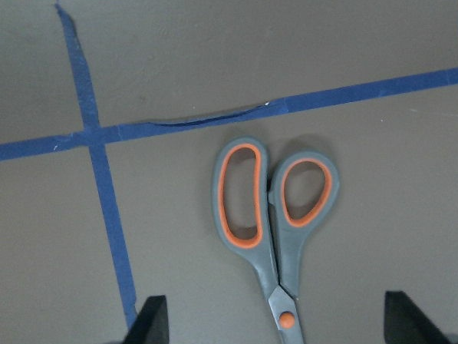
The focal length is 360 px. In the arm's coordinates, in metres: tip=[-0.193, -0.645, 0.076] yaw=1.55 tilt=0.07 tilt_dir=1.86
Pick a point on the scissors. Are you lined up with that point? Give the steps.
Scissors: at (278, 286)
Going straight down, the gripper lands at: (260, 258)
Error right in the picture ~ 0.011 m
Error up in the picture ~ -0.019 m
Picture right, in the arm's axes = (cos(yaw), sin(yaw)) = (cos(1.55), sin(1.55)) = (0.021, 1.000)
Picture up, in the arm's axes = (-sin(yaw), cos(yaw)) = (-1.000, 0.021)
Move = error right * picture right + error up * picture up = 0.011 * (0.021, 1.000) + (-0.019) * (-1.000, 0.021) = (0.019, 0.011) m
New position = tip + move = (-0.193, -0.645) + (0.019, 0.011) = (-0.174, -0.634) m
Length of the move = sqrt(0.019**2 + 0.011**2) = 0.022 m
Lined up (within 0.02 m)? 0.022 >= 0.02, so no
